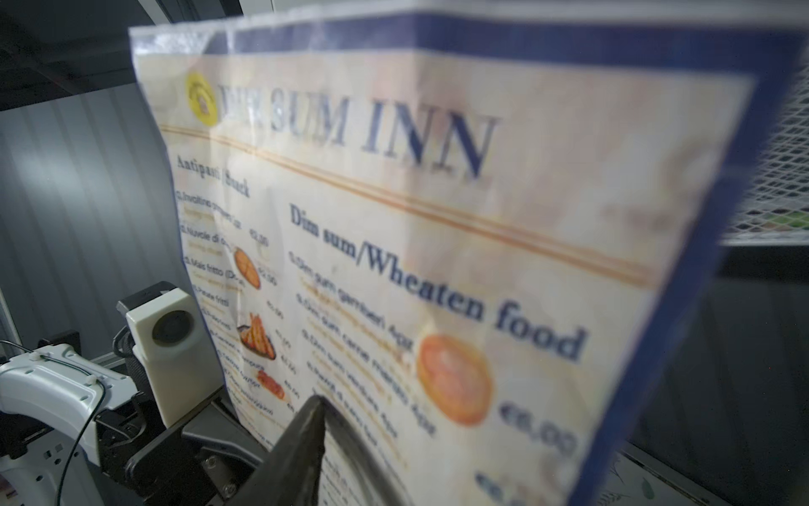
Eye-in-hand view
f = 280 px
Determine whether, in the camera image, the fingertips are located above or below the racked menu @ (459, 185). below
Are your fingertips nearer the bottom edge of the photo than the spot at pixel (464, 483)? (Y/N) N
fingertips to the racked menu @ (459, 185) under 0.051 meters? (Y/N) N
